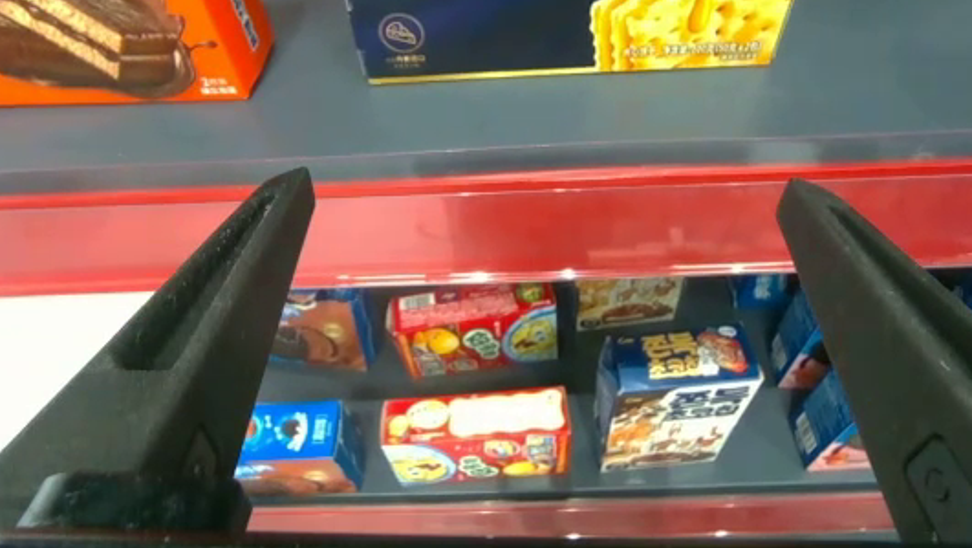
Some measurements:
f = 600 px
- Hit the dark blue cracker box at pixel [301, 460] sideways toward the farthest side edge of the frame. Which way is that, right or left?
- Right
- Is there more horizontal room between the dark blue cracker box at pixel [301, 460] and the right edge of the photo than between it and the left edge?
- Yes
